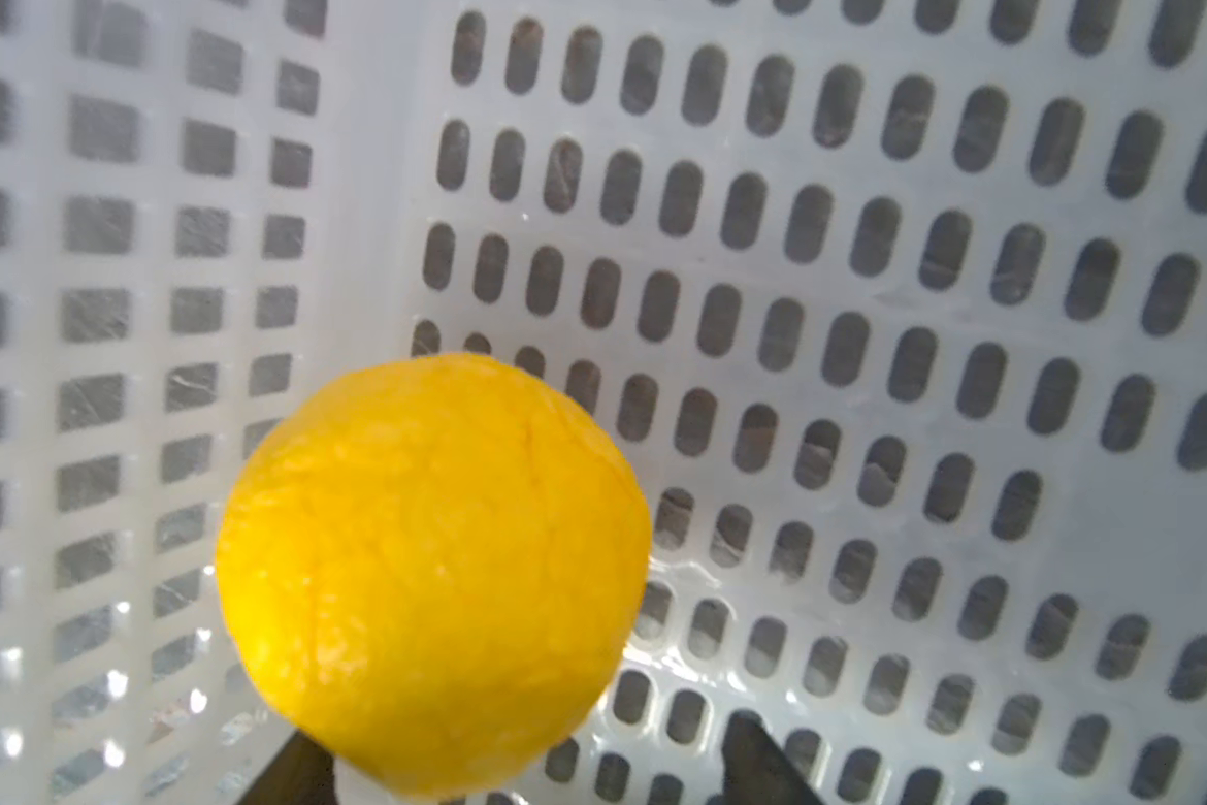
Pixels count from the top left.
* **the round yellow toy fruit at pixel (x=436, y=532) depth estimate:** 3.1 inches
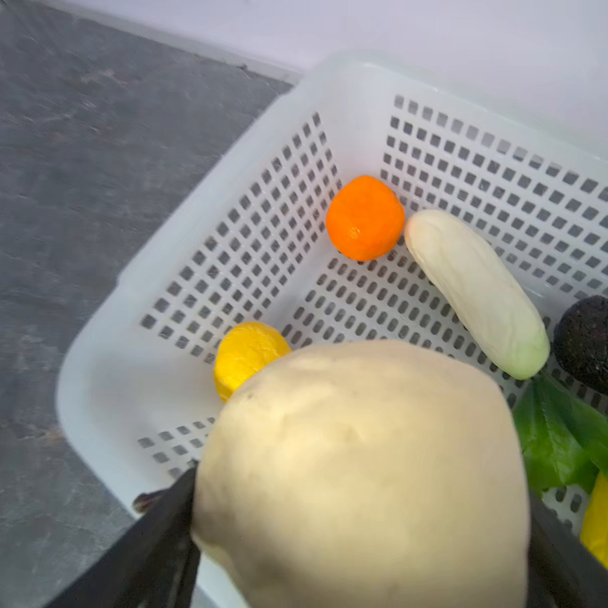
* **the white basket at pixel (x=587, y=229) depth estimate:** 8.4 inches
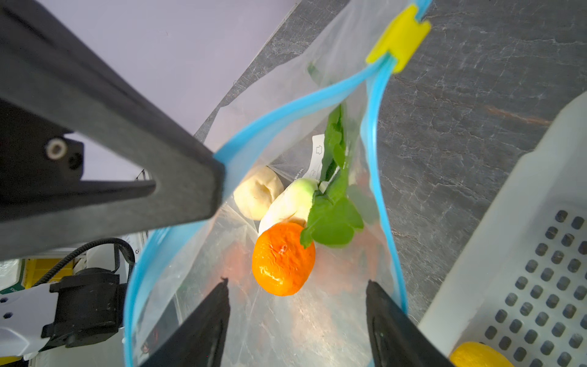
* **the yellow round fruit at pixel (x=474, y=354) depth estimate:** 6.1 inches
